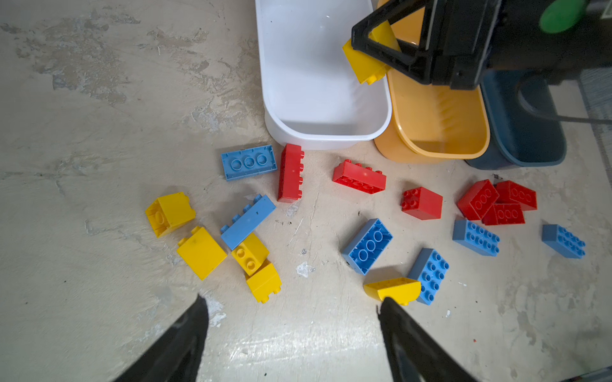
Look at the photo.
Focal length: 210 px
Say the depth of the surface at x=174, y=165. Tell me briefly.
The camera is 9.9 inches from the surface at x=174, y=165.

Can you estimate how far the surface at x=206, y=87 is from the surface at x=314, y=245? Tell me briefly.
Roughly 9.4 inches.

From the viewpoint of this shot, is the surface at x=206, y=87 under 20 inches away? Yes or no?
yes

From this vantage point, how far off is the surface at x=475, y=151? Tell me briefly.
I'd estimate 11.8 inches.

Could you estimate how far the surface at x=523, y=172 is from the camera? Tell me briefly.
Its depth is about 16.0 inches.

Depth reading at the surface at x=131, y=366? Tell me briefly.
Depth: 2.4 inches.

